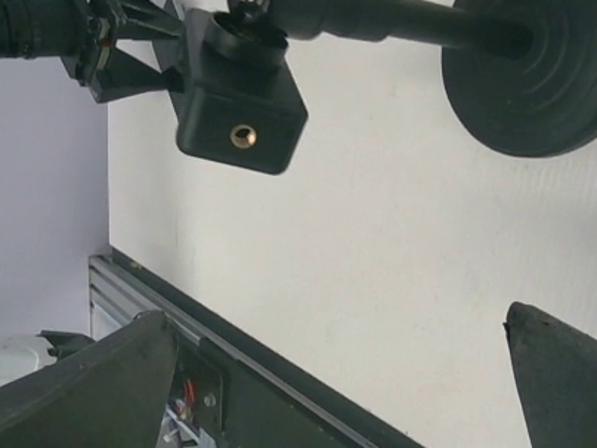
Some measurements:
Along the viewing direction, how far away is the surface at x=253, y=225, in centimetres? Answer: Somewhere near 52.0 cm.
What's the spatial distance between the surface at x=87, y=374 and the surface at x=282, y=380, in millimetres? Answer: Roughly 415 mm.
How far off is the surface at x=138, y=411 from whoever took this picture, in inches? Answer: 4.8 in or so.
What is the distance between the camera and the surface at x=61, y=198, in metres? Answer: It's 0.847 m away.
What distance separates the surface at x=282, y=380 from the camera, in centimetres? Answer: Roughly 50.1 cm.
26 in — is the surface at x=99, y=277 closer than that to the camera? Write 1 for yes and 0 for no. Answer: 0
